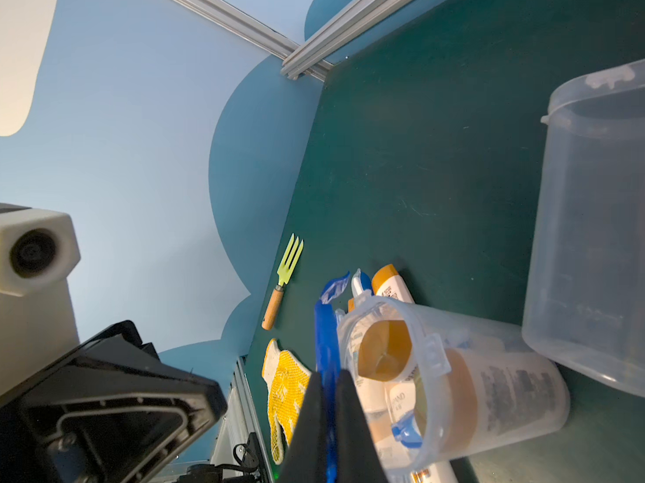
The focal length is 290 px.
Prompt: Check which of the spot at x=39, y=74 and the spot at x=506, y=142 is farther from the camera.
Response: I'd go with the spot at x=39, y=74.

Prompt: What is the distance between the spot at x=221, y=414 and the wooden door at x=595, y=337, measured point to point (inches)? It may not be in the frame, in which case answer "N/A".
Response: N/A

Prompt: Give the depth of the lid at x=325, y=328 relative to the camera. Use inches. It may not be in the frame, in which case answer "N/A".
Response: Around 4.2 inches.

